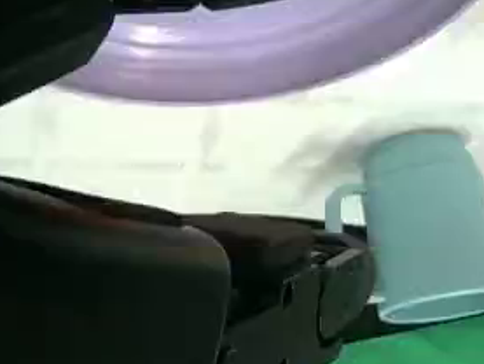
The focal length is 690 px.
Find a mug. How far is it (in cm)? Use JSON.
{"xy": [437, 244], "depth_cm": 37.3}
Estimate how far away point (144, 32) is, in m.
0.27
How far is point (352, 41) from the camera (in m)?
0.28
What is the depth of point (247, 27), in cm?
28.0
